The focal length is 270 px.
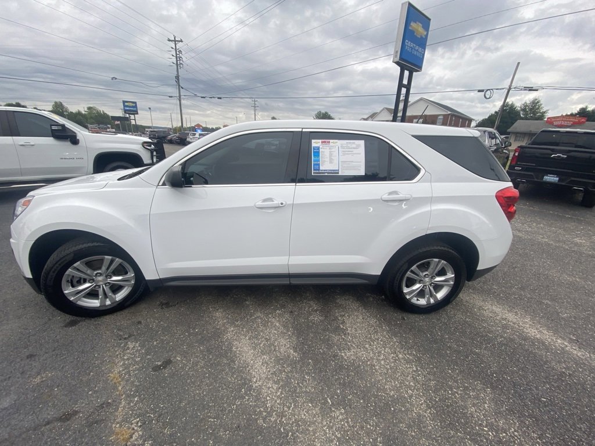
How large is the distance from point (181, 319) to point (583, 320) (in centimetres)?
388

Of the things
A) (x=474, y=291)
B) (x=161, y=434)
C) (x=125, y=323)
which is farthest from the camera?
(x=474, y=291)

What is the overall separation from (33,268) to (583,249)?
23.5 feet

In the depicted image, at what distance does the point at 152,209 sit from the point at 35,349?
137 cm

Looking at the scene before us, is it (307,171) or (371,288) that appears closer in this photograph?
(307,171)

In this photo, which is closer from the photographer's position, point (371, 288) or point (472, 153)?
point (472, 153)

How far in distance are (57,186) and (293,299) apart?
2462 mm

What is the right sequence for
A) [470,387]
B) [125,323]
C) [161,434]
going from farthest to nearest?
[125,323] > [470,387] > [161,434]

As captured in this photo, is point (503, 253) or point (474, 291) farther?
point (474, 291)

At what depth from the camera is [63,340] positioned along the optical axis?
2.15 m

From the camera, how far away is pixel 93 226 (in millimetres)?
2154

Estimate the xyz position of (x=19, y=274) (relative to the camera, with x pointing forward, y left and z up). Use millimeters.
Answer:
(3100, 3238, -599)

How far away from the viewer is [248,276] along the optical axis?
2.38 metres

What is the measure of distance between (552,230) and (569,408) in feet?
15.5

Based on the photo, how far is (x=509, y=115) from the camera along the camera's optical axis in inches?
2458

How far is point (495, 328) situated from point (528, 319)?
0.47 meters

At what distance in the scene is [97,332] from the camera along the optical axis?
2.26m

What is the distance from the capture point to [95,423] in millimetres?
1573

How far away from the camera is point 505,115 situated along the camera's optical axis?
205ft

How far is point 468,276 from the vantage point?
8.55 ft

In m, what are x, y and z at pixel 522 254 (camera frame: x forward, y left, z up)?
(4.02, -3.40, -0.48)

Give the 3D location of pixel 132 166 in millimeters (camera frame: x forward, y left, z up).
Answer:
(6230, 3870, 1326)

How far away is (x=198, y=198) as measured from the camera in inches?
85.8
